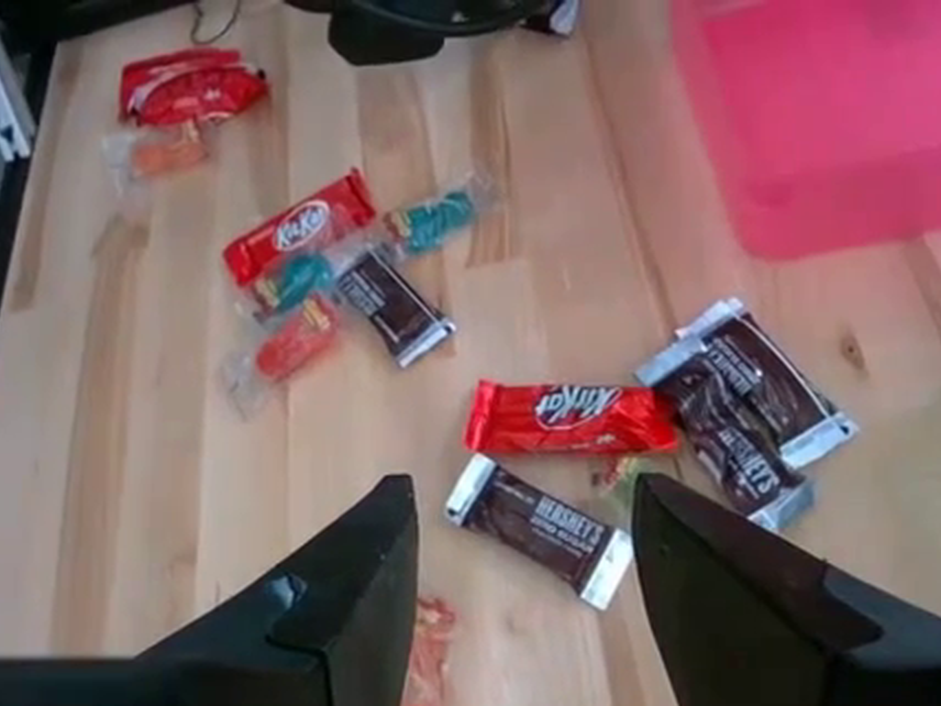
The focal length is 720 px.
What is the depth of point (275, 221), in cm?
39.3
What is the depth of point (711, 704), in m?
0.082
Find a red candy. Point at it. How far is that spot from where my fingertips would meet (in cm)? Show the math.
Where the fingertips would meet: at (546, 513), depth ≈ 10.9 cm
Red candy: at (530, 418), depth ≈ 31.1 cm
Forward = object depth - fingertip depth = 31.1 - 10.9 = 20.2 cm
Right of the fingertips ≈ 1.3 cm
Down from the fingertips ≈ -0.6 cm
Total distance = √(forward² + right² + down²) = √(20.2² + 1.3² + (-0.6)²) = 20.3 cm
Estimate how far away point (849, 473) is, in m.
0.285
